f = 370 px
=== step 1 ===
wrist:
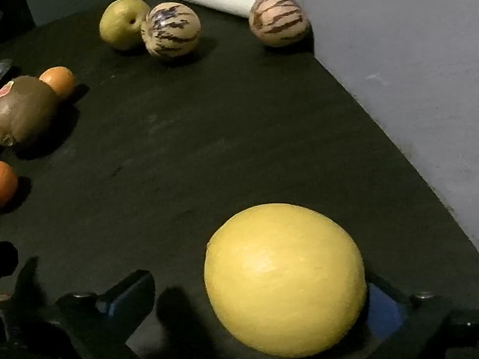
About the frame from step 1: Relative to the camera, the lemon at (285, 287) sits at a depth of 11 cm.
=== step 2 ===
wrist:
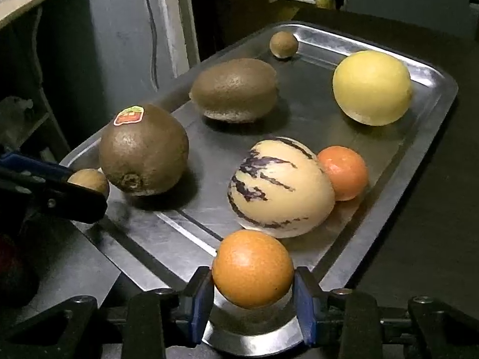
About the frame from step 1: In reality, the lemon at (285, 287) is 5 cm wide.
